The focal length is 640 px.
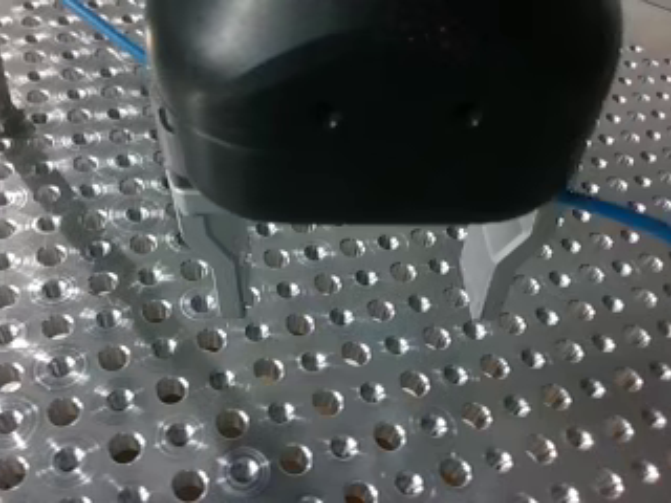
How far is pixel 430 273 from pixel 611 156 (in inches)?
4.81

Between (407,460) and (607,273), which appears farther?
(607,273)

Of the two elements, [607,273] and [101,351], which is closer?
[101,351]

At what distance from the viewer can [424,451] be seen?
180 millimetres

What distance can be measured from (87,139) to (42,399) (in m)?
0.11

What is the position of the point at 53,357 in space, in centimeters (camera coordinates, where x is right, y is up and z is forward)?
(-8.1, -3.0, 17.9)

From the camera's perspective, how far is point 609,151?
0.966 feet

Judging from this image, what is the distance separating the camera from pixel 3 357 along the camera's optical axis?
6.95 inches

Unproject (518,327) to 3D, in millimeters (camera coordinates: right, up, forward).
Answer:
(63, -26, 219)

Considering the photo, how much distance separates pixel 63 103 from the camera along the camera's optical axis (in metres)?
0.25

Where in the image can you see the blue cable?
(659, 233)

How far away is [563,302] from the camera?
22.8 cm

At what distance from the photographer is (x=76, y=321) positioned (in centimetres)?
18.8

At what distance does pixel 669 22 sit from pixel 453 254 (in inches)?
10.45

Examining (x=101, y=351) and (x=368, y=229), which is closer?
(x=101, y=351)

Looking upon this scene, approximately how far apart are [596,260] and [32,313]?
7.80 inches

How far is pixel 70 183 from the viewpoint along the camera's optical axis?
225 mm

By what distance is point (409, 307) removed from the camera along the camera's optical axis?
21.4 cm
